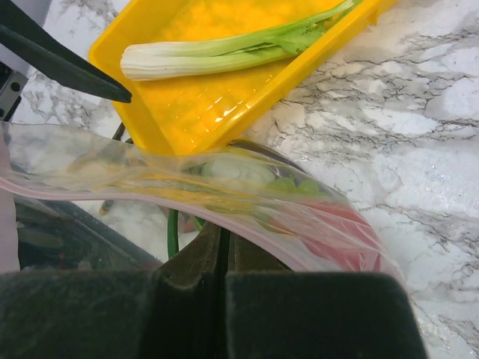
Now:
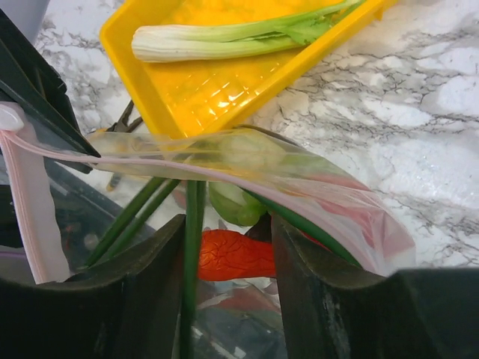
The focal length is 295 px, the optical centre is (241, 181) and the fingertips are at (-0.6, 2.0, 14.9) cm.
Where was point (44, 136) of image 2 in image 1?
out of view
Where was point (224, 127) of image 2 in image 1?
[216, 144]
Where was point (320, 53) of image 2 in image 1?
[313, 62]
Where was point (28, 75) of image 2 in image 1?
out of view
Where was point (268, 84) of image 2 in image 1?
[259, 97]
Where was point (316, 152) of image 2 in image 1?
[315, 168]
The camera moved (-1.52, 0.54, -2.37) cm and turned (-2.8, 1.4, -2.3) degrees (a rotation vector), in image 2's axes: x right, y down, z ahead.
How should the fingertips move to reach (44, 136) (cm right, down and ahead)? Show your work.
Same point in image 1: out of view, so can't triangulate
Depth by eye: about 14.0 cm
Right of the camera: about -9.5 cm
Down from the camera: about -2.2 cm
Offset = (right, down, depth) - fingertips = (-9.5, -2.2, 14.0) - (-0.6, 2.0, 14.9) = (-8.9, -4.2, -0.9) cm
Would the fingertips close on that exact spot? no
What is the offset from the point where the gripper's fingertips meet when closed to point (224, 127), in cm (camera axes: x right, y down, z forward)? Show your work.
Same point in image 1: (216, 144)
Lens distortion: small
Without the rotation = (216, 144) rotated by (2.8, -1.4, 2.3) degrees = (210, 128)
Disparity in x = 210 - 224 = -14 px
Pixels from centre = 210 - 241 = -31 px
Depth = (focal length * move right - pixels from centre * move ahead) / disparity = (295 * (-1.52) - (-31) * (-2.37)) / (-14) = (-448.4 - 73.47) / (-14) = -521.87 / (-14) = 37.3 cm
Right of the camera = (x - centre x) * depth / focal length = (224 - 241) * 37.3 / 295 = -2.1 cm
Down from the camera = (y - centre y) * depth / focal length = (127 - 181) * 37.3 / 295 = -6.8 cm
Offset = (right, down, depth) - fingertips = (-2.1, -6.8, 37.3) - (-0.6, 2.0, 14.9) = (-1.5, -8.8, 22.4) cm
Would the fingertips close on that exact spot? no
